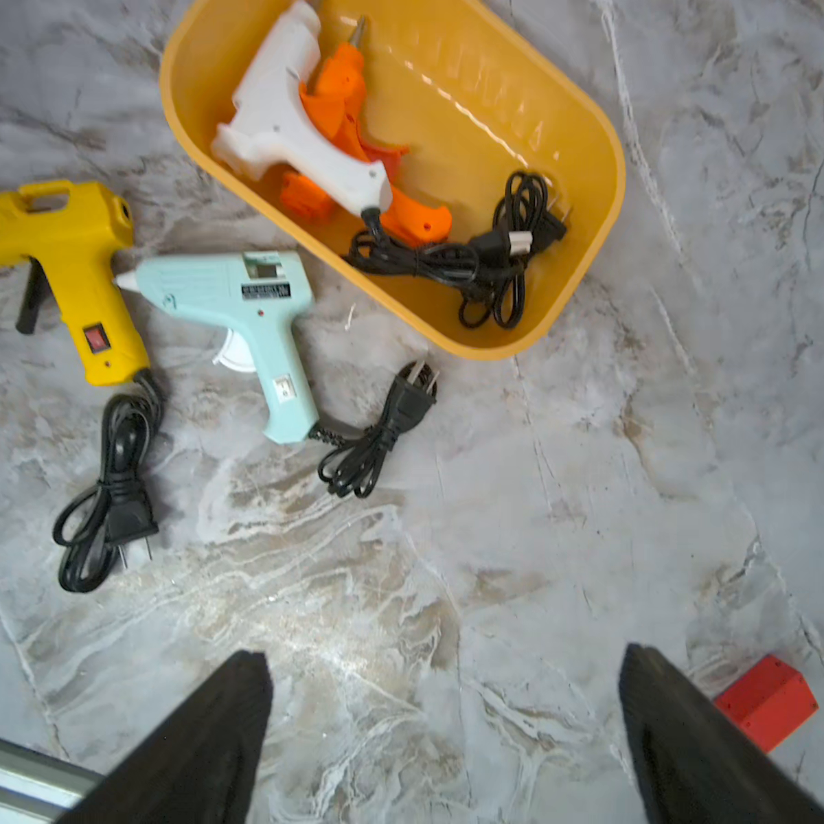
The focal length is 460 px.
Should a hand pushing the red switch toward the gripper rest on its right side, camera's view? yes
If the gripper moved sideways into the red switch, which side of the gripper, right or left, would trail behind the contact, as the camera sees it? left
Taking x to grow rightward, would the offset dx = x_object - x_centre for the white glue gun at <267, 135> be positive or negative? negative
A curtain is lowered over the photo from its top edge. Which of the red switch or the mint glue gun at <244, 293> gets covered first? the mint glue gun
